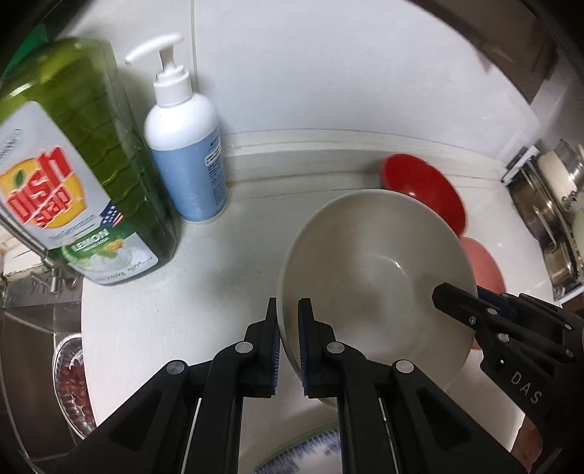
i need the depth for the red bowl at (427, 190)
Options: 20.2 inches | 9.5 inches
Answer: 9.5 inches
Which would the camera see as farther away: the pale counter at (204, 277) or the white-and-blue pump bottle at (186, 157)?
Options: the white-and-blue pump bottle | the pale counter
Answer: the pale counter
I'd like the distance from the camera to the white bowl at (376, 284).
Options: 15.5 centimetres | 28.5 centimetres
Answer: 15.5 centimetres
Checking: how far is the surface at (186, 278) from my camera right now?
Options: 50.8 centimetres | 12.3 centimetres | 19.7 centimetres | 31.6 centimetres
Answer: 19.7 centimetres
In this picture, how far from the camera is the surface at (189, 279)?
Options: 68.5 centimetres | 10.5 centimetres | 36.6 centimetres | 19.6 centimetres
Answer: 19.6 centimetres
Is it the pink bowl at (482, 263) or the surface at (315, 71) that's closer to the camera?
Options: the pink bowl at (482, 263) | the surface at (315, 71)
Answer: the surface at (315, 71)
